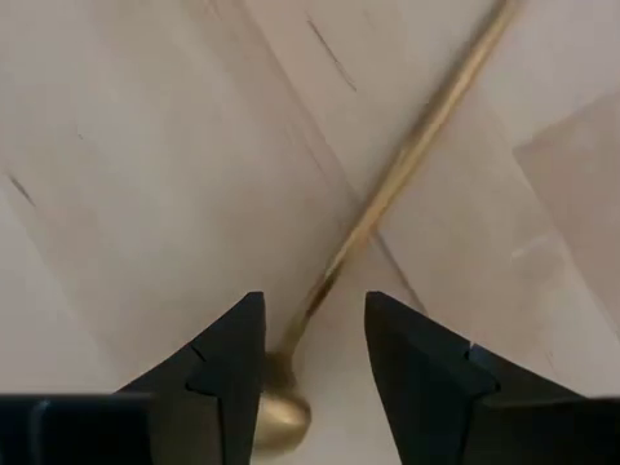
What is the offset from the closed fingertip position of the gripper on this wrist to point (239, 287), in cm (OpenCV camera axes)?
(-2.5, -0.2, 1.8)

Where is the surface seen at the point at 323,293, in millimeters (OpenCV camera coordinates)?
(4, 19, 128)

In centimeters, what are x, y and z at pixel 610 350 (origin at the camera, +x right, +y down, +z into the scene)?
(9.2, 3.6, 13.4)

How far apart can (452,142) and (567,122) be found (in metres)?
0.035

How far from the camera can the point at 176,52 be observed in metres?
0.124

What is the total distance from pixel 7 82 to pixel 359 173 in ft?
0.367

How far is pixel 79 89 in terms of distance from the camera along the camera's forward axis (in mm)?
123

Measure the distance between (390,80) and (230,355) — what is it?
9.6cm

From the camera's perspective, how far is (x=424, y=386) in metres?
0.075

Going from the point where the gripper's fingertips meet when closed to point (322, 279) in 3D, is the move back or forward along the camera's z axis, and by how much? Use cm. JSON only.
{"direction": "forward", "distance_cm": 1.9}

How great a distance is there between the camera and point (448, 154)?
0.129 metres

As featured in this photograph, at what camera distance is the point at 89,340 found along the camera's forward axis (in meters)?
0.125

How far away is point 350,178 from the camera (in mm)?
128

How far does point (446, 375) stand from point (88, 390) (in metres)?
0.111

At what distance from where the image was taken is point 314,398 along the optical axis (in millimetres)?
130

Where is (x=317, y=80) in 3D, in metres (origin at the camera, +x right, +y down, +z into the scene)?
(0.002, -0.046, 0.127)

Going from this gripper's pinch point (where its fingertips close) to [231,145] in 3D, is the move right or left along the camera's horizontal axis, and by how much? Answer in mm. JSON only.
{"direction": "left", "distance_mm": 27}

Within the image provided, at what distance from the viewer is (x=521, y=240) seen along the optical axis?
0.131m

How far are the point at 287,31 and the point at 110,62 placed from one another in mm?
55

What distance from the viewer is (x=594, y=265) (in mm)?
133

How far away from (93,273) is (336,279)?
0.246 ft

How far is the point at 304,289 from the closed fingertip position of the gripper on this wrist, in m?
0.020
